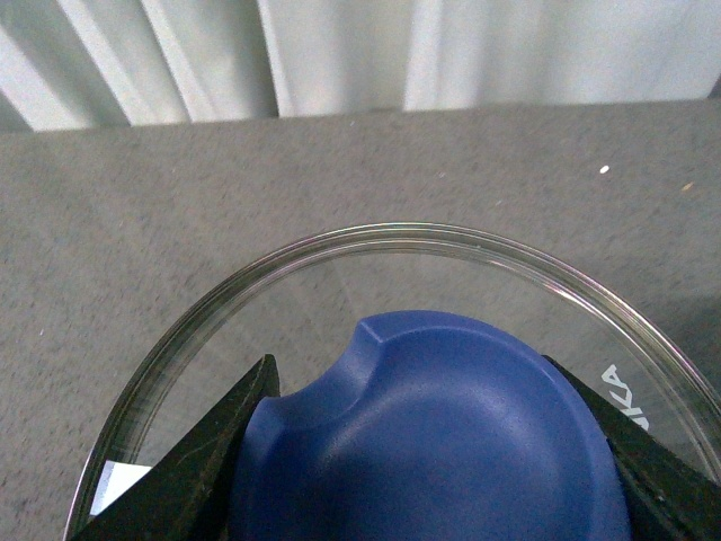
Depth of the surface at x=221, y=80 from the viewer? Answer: Depth: 40.7 centimetres.
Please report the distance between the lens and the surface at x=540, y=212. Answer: It's about 33.5 centimetres away.
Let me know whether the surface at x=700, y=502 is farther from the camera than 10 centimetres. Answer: No
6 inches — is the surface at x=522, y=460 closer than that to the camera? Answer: Yes
